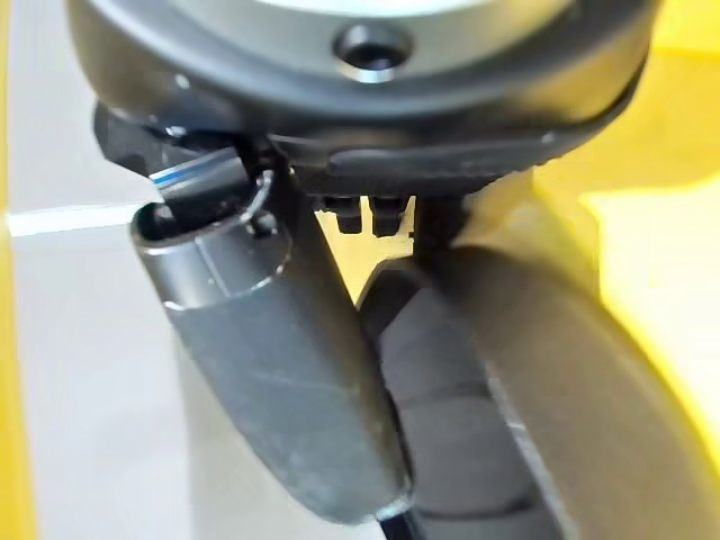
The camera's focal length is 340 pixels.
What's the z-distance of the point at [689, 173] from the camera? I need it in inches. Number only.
3
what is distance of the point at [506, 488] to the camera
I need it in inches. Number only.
6
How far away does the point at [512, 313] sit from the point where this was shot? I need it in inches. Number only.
4
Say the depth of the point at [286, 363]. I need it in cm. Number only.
6
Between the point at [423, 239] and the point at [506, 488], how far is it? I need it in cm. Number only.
11
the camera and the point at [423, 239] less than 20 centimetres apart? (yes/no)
Yes
